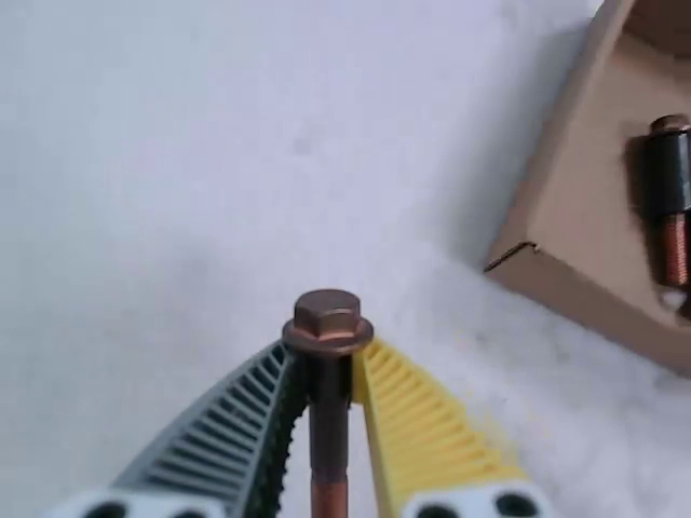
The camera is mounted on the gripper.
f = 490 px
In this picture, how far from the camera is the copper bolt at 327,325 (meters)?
0.11 m.
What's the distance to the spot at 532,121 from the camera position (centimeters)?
25 cm.
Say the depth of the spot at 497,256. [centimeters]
21 cm.
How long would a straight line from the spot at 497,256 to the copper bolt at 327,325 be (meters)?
0.12 m.
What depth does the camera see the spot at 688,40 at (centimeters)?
27 cm.
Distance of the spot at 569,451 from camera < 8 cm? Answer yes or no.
No.
